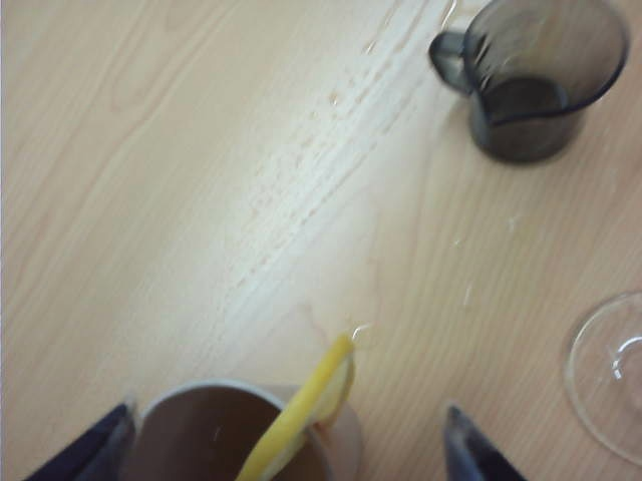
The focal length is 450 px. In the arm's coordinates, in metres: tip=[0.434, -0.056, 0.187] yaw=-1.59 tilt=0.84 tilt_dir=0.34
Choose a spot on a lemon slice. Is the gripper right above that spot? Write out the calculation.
Lemon slice: at (299, 415)
Going straight down, the gripper lands at: (414, 392)
Gap right in the image ≈ -0.006 m
Gap up in the image ≈ -0.001 m
Image right, in the arm's axes = (cos(yaw), sin(yaw)) = (cos(-1.59), sin(-1.59)) = (-0.019, -1.000)
Image up, in the arm's axes = (-sin(yaw), cos(yaw)) = (1.000, -0.019)
Move = gap right · image right + gap up · image up = -0.006 · (-0.019, -1.000) + (-0.001) · (1.000, -0.019) = (-0.001, 0.006) m
New position = tip + move = (0.434, -0.056) + (-0.001, 0.006) = (0.433, -0.050) m
Distance to move = √((-0.001)² + 0.006²) = 0.006 m
Lined up (within 0.02 m)? 0.006 < 0.02, so yes
